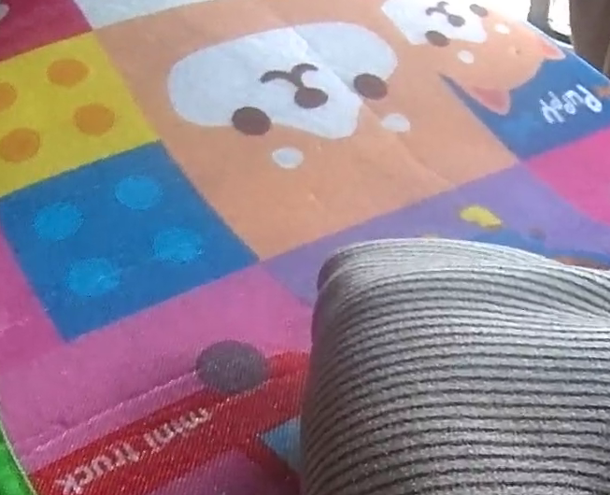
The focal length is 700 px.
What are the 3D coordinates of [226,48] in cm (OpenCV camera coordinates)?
(-5.1, -12.4, 42.2)

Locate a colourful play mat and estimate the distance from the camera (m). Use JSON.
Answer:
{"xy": [275, 160], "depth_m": 0.372}

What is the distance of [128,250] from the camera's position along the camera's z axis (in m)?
0.310

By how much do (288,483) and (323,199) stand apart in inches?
6.71

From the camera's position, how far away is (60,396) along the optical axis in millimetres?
240

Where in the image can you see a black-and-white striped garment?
(517, 459)

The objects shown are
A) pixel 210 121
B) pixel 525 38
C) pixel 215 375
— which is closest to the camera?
pixel 215 375

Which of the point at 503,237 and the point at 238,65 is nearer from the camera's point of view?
the point at 503,237

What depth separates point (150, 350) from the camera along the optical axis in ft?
0.865

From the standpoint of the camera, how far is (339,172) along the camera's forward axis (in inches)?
14.76

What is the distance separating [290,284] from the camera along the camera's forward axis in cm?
30.3

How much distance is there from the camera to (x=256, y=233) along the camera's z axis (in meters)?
0.329

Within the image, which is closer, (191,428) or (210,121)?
(191,428)

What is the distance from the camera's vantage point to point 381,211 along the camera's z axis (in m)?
0.355

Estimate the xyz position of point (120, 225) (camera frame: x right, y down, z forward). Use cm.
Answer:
(-8.6, -1.2, 32.0)

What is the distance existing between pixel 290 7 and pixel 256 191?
0.168 m

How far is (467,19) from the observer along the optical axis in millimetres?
485

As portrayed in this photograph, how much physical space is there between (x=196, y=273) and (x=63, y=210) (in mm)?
77

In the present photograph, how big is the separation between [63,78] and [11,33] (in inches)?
2.47
